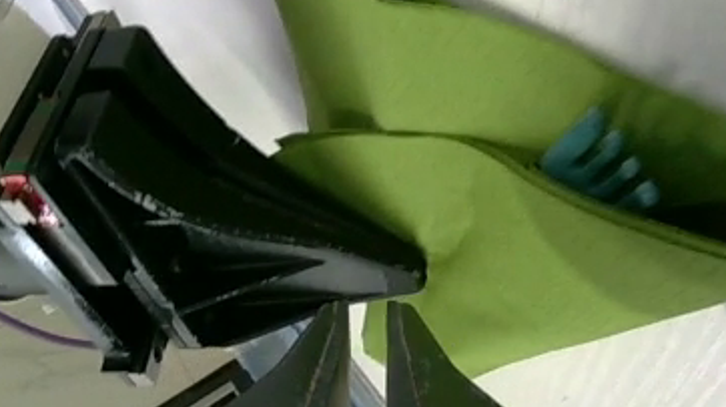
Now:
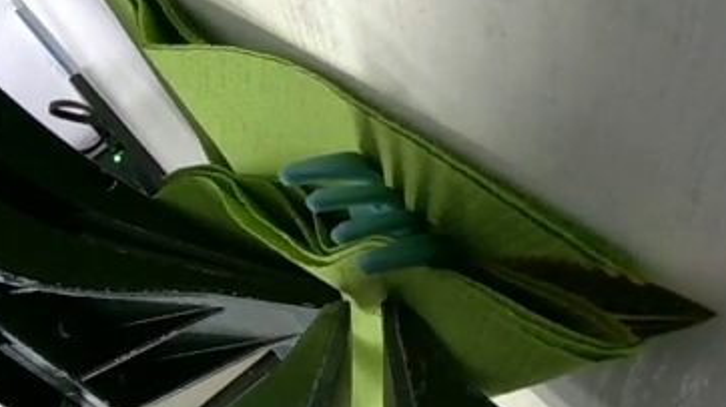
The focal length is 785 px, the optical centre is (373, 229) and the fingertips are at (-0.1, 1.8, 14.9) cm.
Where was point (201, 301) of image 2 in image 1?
[307, 252]
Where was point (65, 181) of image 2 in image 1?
[198, 130]
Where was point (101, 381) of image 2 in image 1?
[193, 318]
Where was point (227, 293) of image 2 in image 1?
[334, 247]
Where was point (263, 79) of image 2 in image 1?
[498, 47]
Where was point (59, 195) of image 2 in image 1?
[192, 141]
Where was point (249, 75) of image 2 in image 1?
[483, 42]
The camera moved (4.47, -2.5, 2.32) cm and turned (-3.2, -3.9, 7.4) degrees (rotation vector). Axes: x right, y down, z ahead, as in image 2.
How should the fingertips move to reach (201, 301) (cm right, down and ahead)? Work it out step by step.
Match in image 1: (307, 252)
Lens distortion: small
Corrected for the turn = (307, 252) rotated by (3.2, 3.9, -7.4) degrees = (361, 213)
Shift in x = 361 − 201 = 160 px
Pixels from centre = 361 − 373 = -12 px
Depth = (focal length × move right − pixels from centre × move ahead) / shift = (785 × 4.47 − (-12) × 2.32) / 160 = (3508.95 − (-27.84)) / 160 = 3536.79 / 160 = 22.1 cm
Right of the camera = (x − centre x) × depth / focal length = (201 − 373) × 22.1 / 785 = -4.8 cm
Down from the camera = (y − centre y) × depth / focal length = (301 − 229) × 22.1 / 785 = 2.0 cm
Offset = (right, down, depth) − fingertips = (-4.8, 2.0, 22.1) − (-0.1, 1.8, 14.9) = (-4.7, 0.2, 7.2) cm
If I closed now, would that point be between the fingertips? no
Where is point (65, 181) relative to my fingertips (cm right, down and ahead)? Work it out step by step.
Match in image 1: (198, 130)
Lens distortion: small
Corrected for the turn = (198, 130) rotated by (3.2, 3.9, -7.4) degrees = (238, 107)
Shift in x = 238 − 65 = 173 px
Pixels from centre = 238 − 373 = -135 px
Depth = (focal length × move right − pixels from centre × move ahead) / shift = (785 × 4.47 − (-135) × 2.32) / 173 = (3508.95 − (-313.2)) / 173 = 3822.15 / 173 = 22.1 cm
Right of the camera = (x − centre x) × depth / focal length = (65 − 373) × 22.1 / 785 = -8.7 cm
Down from the camera = (y − centre y) × depth / focal length = (181 − 229) × 22.1 / 785 = -1.4 cm
Offset = (right, down, depth) − fingertips = (-8.7, -1.4, 22.1) − (-0.1, 1.8, 14.9) = (-8.6, -3.2, 7.2) cm
If I closed now, would that point be between the fingertips? no
